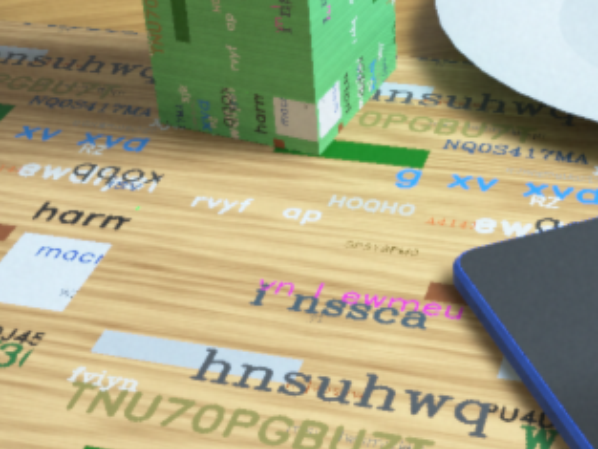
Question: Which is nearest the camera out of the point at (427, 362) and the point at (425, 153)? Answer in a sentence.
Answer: Looking at the point at (427, 362) and the point at (425, 153), the camera sits closer to the point at (427, 362).

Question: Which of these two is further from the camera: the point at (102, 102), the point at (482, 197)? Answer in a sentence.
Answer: Between the point at (102, 102) and the point at (482, 197), the object deeper in the scene is the point at (102, 102).

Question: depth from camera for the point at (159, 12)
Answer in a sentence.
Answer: The estimated depth of the point at (159, 12) from the camera is 46.6 centimeters.

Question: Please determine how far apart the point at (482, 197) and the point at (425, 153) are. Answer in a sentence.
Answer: The straight-line distance between the point at (482, 197) and the point at (425, 153) is 3.5 centimeters.

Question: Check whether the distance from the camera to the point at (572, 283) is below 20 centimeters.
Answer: No

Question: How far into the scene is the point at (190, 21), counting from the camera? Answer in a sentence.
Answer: The point at (190, 21) appears at a camera distance of 46.2 centimeters.

